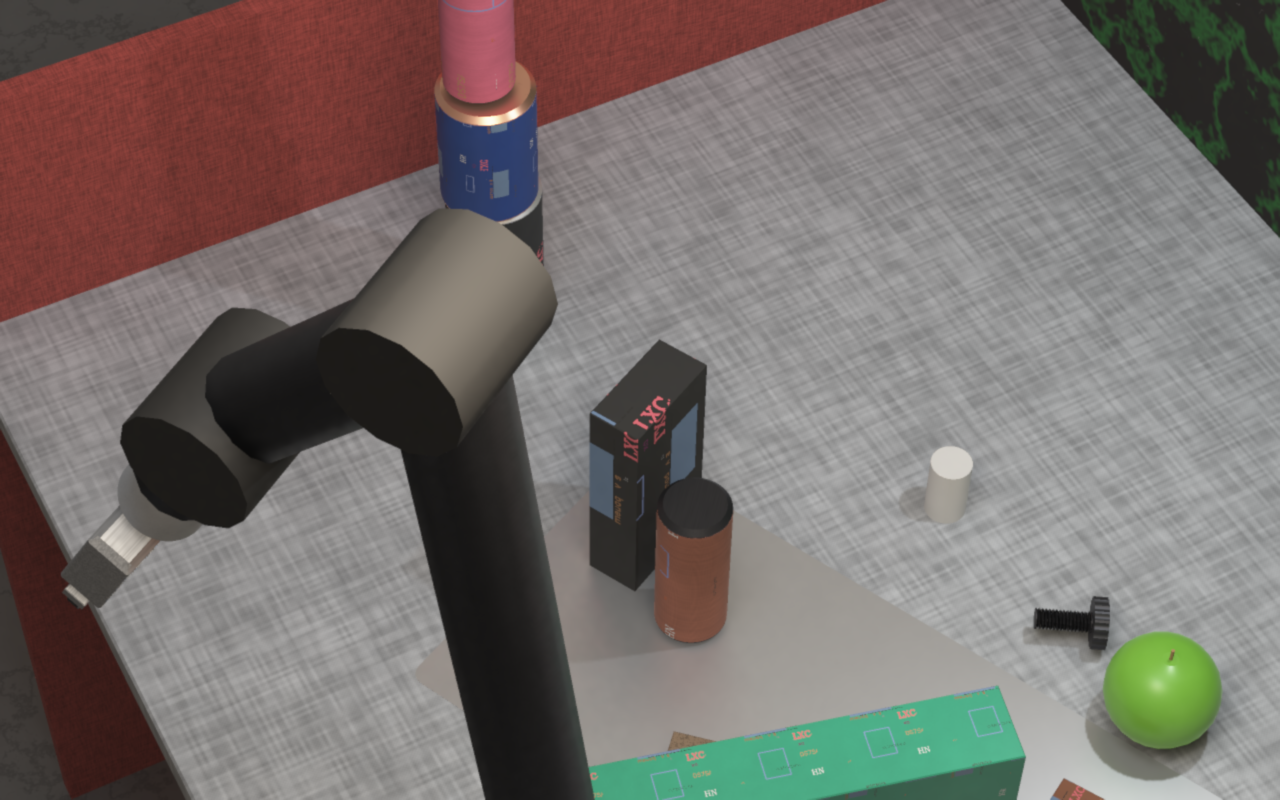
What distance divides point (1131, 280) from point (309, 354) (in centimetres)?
112.0

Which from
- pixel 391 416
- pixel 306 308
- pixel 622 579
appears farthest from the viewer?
pixel 306 308

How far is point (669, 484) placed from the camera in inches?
79.35

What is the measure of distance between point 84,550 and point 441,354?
36.3 centimetres

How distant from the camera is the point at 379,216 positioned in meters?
2.300

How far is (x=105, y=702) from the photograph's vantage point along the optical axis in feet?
8.672

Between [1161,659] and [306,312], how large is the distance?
735 millimetres

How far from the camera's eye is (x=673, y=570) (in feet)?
6.448

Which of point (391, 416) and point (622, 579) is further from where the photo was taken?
point (622, 579)

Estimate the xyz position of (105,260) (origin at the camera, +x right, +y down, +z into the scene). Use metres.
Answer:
(-0.424, -0.111, 2.229)

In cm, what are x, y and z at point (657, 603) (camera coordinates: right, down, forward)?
(1.3, 14.6, 201.7)

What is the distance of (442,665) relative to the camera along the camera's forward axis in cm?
201.6

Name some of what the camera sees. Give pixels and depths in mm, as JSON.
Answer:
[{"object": "box", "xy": [642, 457], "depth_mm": 1946}]

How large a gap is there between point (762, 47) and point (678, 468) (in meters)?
0.555

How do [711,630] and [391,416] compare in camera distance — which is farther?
[711,630]

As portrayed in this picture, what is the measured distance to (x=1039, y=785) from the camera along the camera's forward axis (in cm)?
195.7

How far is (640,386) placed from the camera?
1.954 m

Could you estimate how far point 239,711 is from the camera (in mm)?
1989
